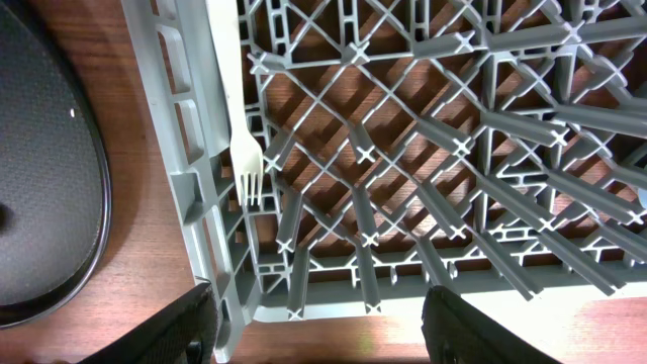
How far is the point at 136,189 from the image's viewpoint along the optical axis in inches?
11.59

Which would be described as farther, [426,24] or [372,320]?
[372,320]

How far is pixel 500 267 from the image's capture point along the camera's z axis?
0.805ft

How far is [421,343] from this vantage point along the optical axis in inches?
13.51

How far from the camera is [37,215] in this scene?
303 millimetres

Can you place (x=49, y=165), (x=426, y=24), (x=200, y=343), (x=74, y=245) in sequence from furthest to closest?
(x=74, y=245) > (x=49, y=165) > (x=426, y=24) > (x=200, y=343)

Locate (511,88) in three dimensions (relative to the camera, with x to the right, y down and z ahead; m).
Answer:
(0.148, -0.073, 0.253)

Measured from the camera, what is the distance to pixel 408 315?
0.333 meters

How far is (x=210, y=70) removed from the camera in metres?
0.226

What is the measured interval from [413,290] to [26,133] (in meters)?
0.361

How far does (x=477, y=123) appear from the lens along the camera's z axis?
0.266m

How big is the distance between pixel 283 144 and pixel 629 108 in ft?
0.861

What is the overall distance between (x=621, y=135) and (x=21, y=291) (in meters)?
0.571

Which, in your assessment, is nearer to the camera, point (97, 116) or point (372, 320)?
point (97, 116)

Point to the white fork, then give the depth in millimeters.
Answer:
[236, 111], 240 millimeters

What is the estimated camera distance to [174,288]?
32.9 cm

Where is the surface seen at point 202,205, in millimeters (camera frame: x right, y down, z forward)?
(-74, 15, 205)

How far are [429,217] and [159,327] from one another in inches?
10.38
